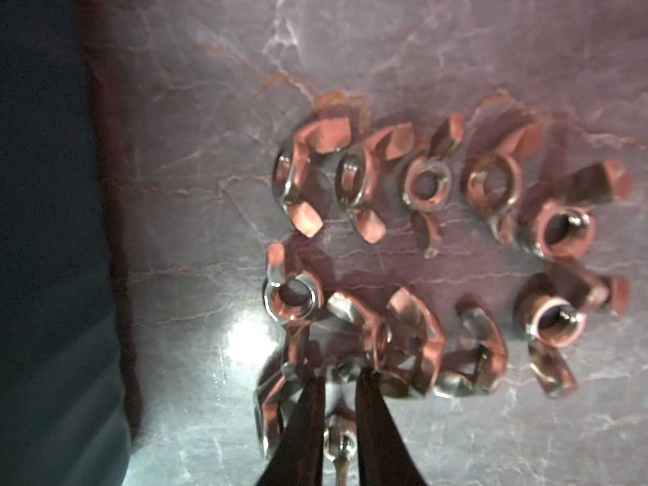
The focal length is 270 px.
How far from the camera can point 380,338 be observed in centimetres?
8.8

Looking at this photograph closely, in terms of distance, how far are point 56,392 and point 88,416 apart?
1.7cm

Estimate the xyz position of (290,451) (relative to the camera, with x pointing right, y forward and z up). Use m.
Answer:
(-0.008, 0.066, -0.046)

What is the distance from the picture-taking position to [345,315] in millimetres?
90

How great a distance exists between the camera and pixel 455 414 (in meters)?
0.105

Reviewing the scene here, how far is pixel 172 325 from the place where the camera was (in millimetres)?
99

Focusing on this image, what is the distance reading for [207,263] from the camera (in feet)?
0.305

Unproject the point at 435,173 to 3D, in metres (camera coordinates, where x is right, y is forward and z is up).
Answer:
(0.034, 0.081, 0.020)

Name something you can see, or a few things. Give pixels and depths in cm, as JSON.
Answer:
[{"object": "box wall", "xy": [28, 252], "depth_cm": 6.0}, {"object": "wing nut", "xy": [339, 446], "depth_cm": 10.6}]

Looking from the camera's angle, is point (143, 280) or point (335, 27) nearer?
point (335, 27)

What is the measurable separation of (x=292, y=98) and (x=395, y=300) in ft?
0.217

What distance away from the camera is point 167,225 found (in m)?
0.090

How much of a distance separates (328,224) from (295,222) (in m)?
0.012

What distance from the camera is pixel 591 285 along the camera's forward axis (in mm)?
71

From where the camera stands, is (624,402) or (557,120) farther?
(624,402)

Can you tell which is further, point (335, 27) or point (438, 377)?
point (438, 377)

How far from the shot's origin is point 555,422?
0.343 feet

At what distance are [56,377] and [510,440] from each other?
5.95 inches
